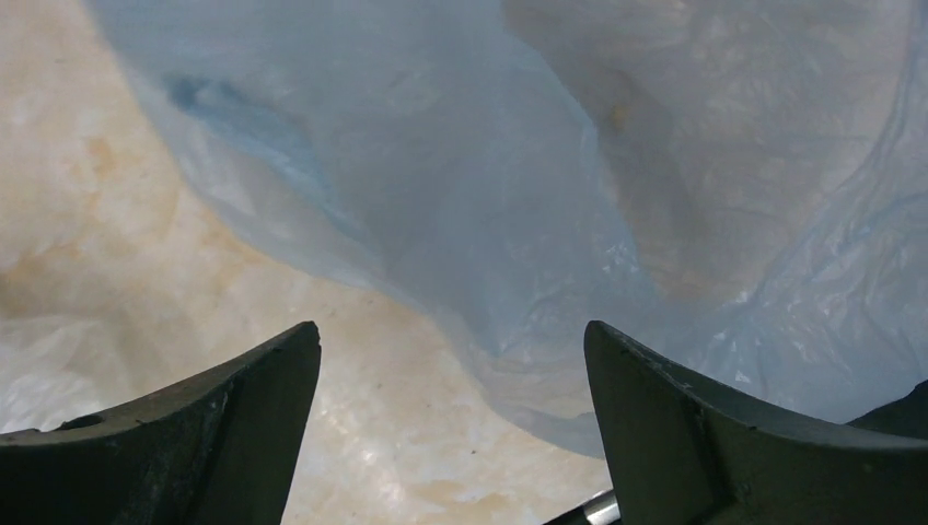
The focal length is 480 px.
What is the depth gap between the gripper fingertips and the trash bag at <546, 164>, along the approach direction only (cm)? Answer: About 9.2 cm
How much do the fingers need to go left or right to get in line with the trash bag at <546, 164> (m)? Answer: Right by 0.041 m
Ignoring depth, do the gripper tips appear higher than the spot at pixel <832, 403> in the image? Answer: Yes
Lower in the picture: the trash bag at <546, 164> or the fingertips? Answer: The fingertips
